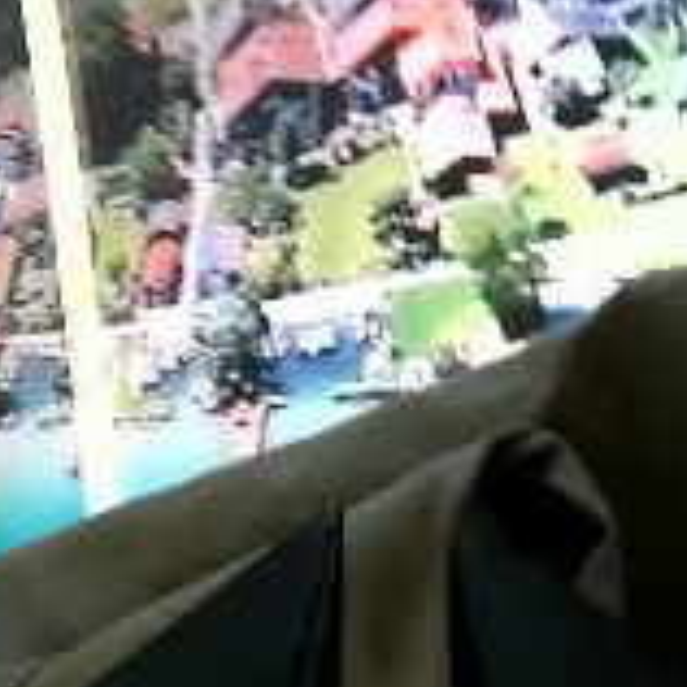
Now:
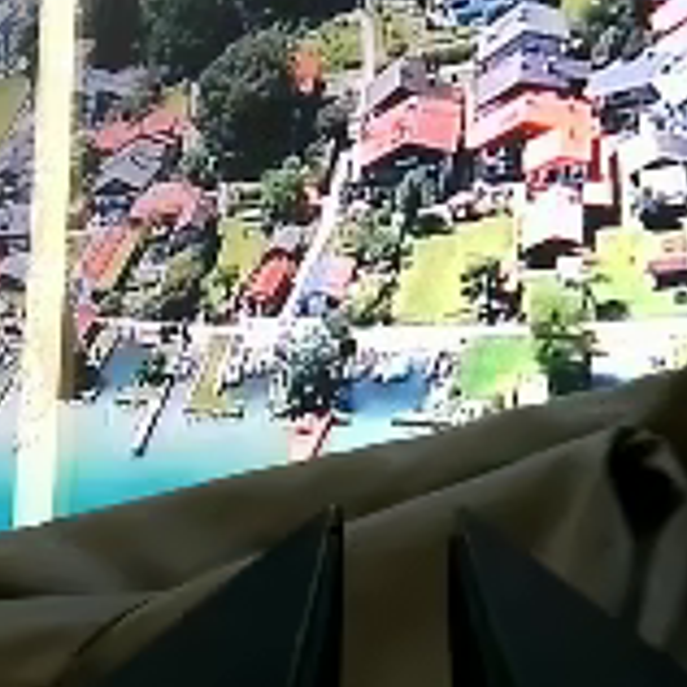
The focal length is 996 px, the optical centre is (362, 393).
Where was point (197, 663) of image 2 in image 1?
on the gripper
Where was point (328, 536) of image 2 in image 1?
on the gripper
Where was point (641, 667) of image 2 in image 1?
on the gripper
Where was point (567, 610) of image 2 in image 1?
on the gripper
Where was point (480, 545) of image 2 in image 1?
on the gripper
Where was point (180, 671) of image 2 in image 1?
on the gripper
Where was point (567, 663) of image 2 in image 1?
on the gripper
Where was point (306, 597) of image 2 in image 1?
on the gripper
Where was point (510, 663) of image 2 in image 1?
on the gripper
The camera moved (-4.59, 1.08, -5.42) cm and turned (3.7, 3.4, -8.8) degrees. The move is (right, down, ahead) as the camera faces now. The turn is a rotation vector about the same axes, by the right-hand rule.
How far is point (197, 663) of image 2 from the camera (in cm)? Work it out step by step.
In image 1: it moves with the camera, so can't triangulate
Estimated depth ≈ 10.8 cm
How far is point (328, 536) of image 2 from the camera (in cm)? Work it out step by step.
In image 1: it moves with the camera, so can't triangulate
Estimated depth ≈ 15.0 cm
